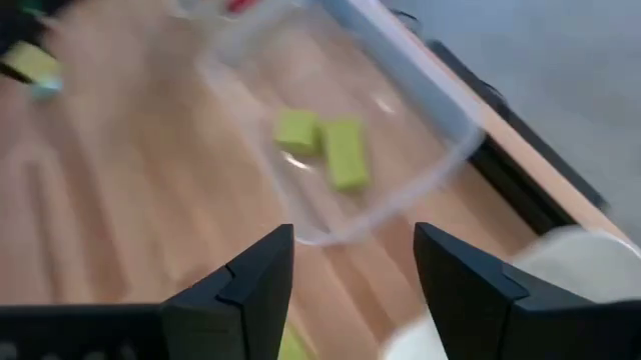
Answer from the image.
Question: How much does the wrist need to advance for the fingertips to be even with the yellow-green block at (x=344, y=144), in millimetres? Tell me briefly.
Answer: Looks like 178 millimetres.

